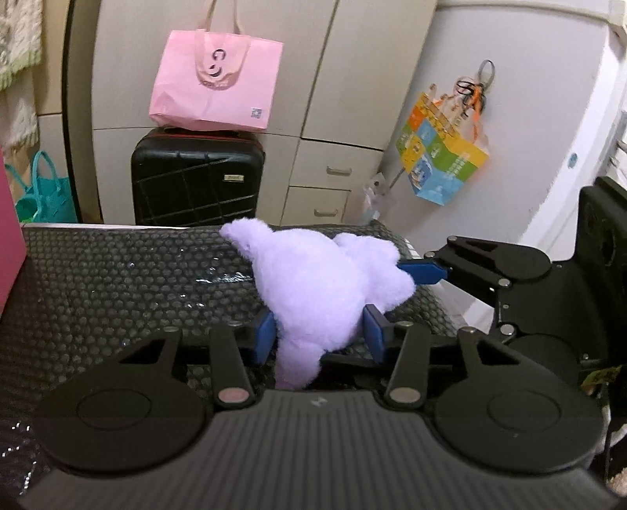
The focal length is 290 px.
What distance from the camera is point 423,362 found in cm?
7.4

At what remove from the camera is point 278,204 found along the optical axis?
1.085m

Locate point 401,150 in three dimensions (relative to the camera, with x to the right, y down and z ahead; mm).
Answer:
(251, -273, 812)

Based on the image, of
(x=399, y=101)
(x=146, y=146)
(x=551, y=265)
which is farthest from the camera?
(x=399, y=101)

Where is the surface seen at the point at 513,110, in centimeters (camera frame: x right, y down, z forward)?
(47.0, -31.5, 52.7)

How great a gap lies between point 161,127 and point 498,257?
0.838m

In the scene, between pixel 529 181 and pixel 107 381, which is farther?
pixel 529 181

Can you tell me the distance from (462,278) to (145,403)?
17.7cm

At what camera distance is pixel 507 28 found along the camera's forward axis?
0.494 meters

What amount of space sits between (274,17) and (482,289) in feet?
2.803

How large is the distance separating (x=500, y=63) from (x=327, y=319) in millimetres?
806

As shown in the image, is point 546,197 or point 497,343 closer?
point 497,343

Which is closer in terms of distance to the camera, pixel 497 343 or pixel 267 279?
pixel 497 343

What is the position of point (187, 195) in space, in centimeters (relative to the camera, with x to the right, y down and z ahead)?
(-32.9, -12.1, 69.0)

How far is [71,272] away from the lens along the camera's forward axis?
0.504 feet

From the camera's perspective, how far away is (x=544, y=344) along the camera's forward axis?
10.0cm

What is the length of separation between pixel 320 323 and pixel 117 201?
1.020 metres

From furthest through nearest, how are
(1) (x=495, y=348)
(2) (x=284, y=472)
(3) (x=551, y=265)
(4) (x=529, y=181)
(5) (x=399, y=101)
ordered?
(5) (x=399, y=101), (4) (x=529, y=181), (3) (x=551, y=265), (1) (x=495, y=348), (2) (x=284, y=472)

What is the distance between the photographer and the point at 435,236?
2.655 ft

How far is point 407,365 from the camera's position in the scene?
74 mm

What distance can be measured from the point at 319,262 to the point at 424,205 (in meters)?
0.799

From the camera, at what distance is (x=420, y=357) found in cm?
7.8

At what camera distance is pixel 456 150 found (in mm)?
606
